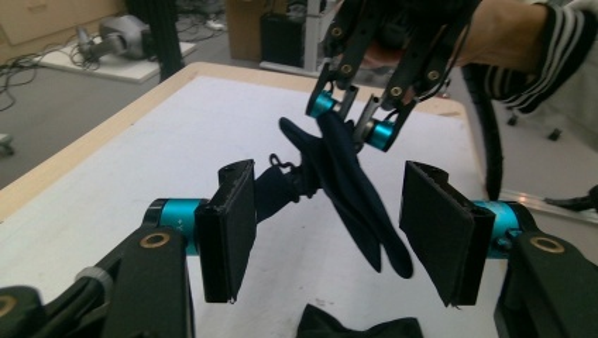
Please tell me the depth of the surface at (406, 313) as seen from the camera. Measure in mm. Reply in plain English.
Depth: 263 millimeters.
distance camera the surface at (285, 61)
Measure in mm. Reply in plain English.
Roughly 2126 millimeters.
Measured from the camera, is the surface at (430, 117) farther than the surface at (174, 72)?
no
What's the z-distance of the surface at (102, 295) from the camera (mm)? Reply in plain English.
About 64 millimeters from the camera.
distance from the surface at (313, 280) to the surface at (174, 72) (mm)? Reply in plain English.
About 1323 millimeters apart.
